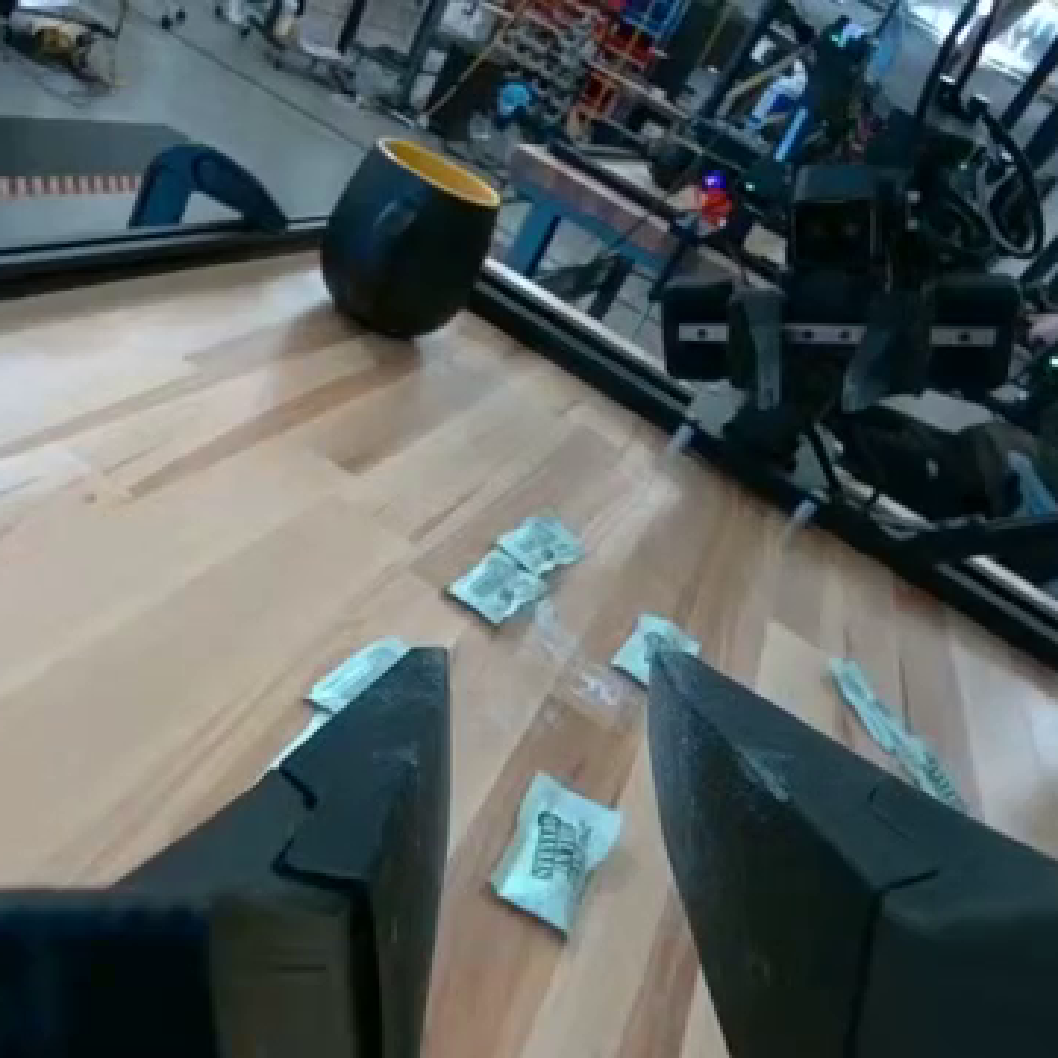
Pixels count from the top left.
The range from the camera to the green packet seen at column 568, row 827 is 33 cm.
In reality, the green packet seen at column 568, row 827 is 3 cm wide.
